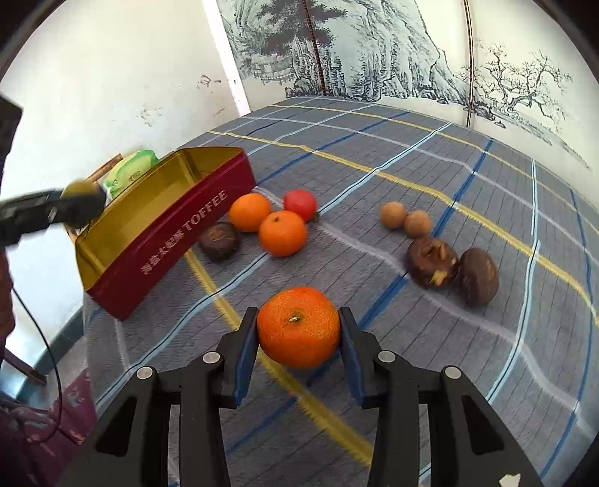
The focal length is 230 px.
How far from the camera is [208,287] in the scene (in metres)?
0.18

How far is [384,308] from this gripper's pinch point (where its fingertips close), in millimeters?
59

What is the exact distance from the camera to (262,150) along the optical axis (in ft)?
1.18

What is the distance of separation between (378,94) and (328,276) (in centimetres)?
67.5

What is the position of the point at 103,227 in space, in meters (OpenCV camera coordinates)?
(-0.300, -0.042, 0.259)

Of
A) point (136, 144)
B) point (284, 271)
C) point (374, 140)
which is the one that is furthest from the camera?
point (136, 144)

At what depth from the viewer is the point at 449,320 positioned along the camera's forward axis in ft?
0.41

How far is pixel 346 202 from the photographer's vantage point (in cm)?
22.6

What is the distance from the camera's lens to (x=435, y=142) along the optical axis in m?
0.30

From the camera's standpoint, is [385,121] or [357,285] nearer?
[357,285]

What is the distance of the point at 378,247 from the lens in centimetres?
18.0

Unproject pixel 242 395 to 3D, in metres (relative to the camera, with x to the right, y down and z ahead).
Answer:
(-0.020, 0.051, 0.071)

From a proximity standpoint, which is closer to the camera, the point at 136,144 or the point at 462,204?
the point at 462,204

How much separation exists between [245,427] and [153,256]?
0.556 ft

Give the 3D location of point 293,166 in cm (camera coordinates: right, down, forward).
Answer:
(-0.6, -11.9, 29.5)

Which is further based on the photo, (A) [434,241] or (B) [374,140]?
(B) [374,140]

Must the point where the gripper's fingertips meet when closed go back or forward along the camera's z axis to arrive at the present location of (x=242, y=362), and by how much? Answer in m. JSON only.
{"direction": "back", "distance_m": 0.051}

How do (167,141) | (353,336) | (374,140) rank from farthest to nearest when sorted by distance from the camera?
(167,141) > (374,140) > (353,336)

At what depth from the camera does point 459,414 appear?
0.04 m

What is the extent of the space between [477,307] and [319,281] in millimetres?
122

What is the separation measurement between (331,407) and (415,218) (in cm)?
15.2

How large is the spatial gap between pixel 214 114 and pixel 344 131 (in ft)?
3.07

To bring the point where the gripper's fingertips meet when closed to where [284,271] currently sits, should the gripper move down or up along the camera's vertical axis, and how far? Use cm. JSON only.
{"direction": "up", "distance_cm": 2.4}

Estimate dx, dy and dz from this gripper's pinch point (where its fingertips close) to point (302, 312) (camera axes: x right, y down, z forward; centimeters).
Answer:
(0.1, -1.1, -2.9)

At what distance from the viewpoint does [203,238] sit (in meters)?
0.20

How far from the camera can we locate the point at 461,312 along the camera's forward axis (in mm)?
127

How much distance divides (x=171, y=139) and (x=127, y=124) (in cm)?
24.9
